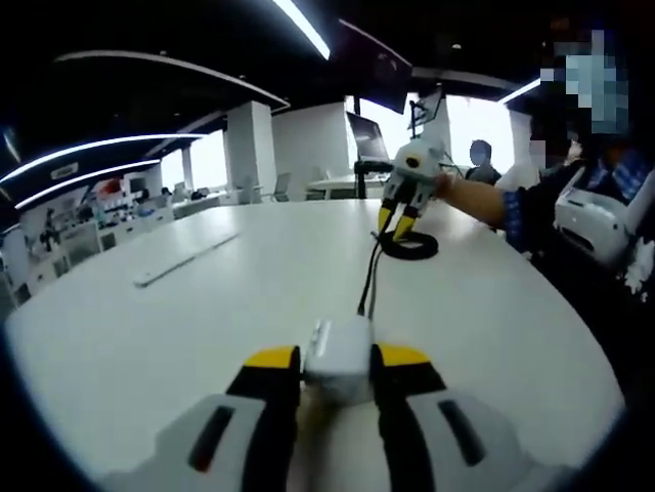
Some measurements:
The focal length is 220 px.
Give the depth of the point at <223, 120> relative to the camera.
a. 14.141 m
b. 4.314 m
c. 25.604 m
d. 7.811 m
b.
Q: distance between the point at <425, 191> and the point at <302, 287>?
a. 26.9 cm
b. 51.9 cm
a.
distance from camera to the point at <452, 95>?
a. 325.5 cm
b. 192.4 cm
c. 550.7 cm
a.
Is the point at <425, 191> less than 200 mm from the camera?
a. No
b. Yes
a.
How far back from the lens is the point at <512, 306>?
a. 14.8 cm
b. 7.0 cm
a.
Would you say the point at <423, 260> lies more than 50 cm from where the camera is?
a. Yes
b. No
b.
